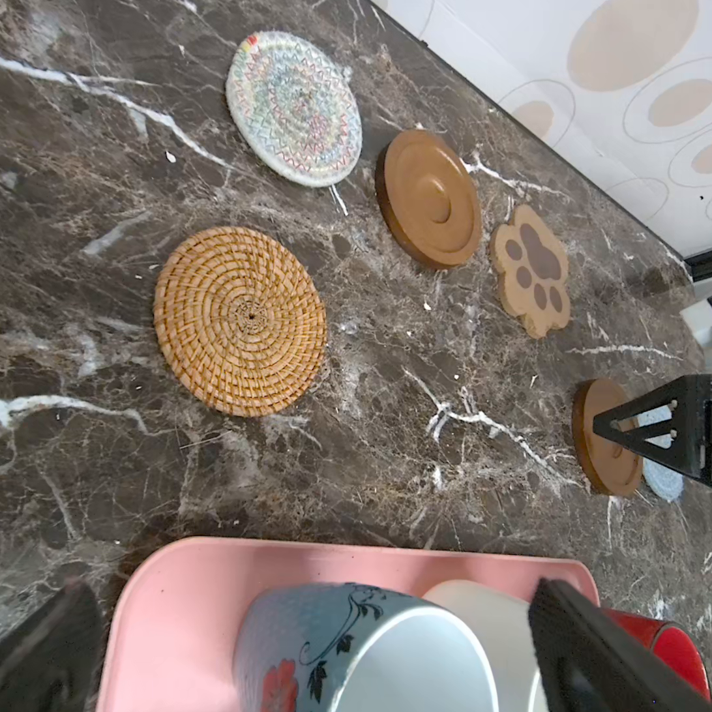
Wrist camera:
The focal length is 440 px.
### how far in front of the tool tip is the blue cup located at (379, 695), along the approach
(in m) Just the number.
0.054

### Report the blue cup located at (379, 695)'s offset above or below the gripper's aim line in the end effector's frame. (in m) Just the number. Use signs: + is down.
+0.131

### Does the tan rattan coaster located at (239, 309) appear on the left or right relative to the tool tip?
left

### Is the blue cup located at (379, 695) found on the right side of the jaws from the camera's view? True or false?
True

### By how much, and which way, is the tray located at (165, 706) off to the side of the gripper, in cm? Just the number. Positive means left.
+6.7

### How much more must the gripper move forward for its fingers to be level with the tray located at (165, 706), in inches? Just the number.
2.1

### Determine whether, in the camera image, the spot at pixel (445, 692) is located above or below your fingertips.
Below

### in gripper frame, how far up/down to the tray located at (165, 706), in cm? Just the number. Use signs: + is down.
+13.4

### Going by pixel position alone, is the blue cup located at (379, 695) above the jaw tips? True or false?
False

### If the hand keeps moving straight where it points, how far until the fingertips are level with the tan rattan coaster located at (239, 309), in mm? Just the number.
179

